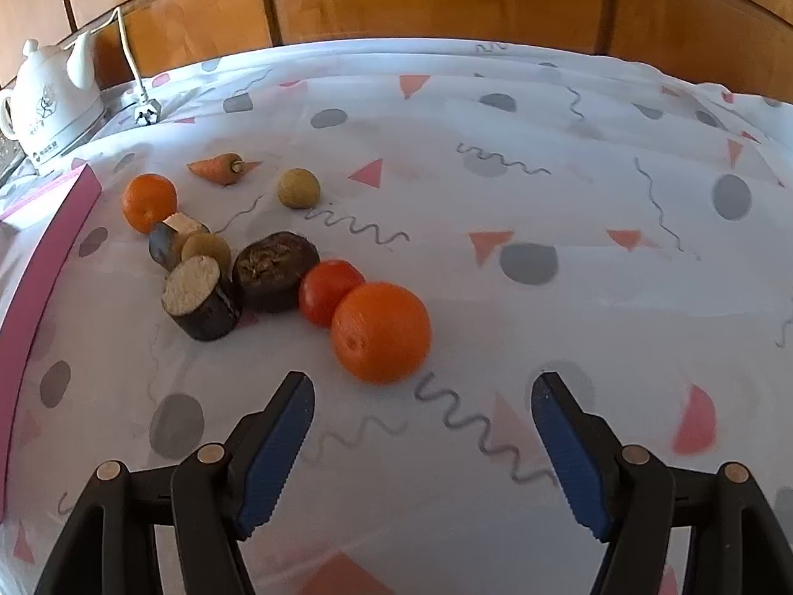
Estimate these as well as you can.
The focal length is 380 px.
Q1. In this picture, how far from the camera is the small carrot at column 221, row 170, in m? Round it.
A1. 0.23 m.

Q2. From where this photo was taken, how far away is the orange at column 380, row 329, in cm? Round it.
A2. 13 cm.

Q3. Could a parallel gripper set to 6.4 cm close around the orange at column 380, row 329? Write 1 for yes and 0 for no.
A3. 1

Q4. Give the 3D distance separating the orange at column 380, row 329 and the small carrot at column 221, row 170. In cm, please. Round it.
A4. 18 cm.

